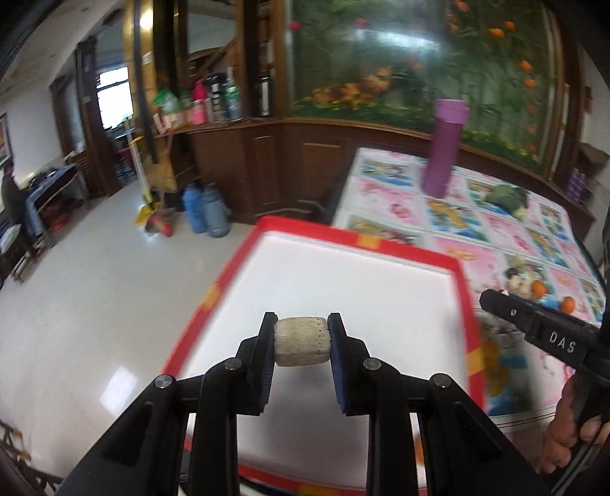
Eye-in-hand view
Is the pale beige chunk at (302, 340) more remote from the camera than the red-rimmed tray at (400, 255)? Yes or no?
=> no
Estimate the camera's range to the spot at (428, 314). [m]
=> about 0.225 meters
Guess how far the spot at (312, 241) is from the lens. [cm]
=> about 29.7 centimeters
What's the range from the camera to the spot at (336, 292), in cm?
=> about 24.4 centimeters
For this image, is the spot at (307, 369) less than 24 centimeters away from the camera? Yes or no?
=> yes
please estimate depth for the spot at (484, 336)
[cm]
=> about 20.1 centimeters
